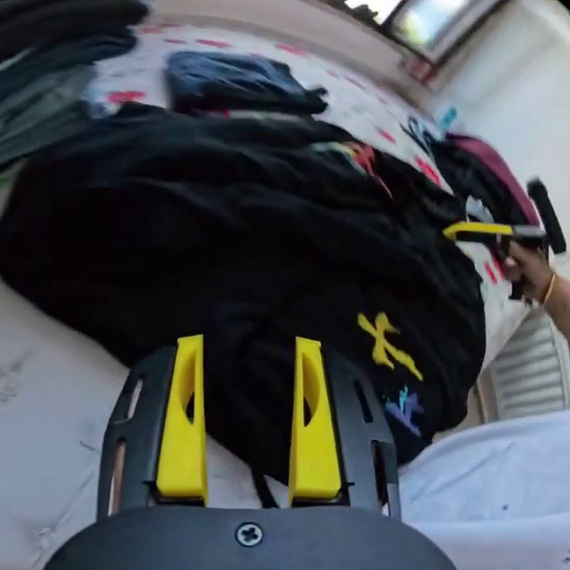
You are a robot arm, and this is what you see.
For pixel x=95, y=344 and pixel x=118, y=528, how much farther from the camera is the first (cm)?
13.9
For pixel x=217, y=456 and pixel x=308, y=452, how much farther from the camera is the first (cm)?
10.0
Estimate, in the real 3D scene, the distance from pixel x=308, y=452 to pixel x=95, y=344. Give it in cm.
19.5
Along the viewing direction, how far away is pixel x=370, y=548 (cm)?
3.3
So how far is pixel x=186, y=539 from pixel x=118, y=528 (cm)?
1.7
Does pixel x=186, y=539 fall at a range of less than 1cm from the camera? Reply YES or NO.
NO
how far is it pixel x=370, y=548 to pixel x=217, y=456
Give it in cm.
16.9
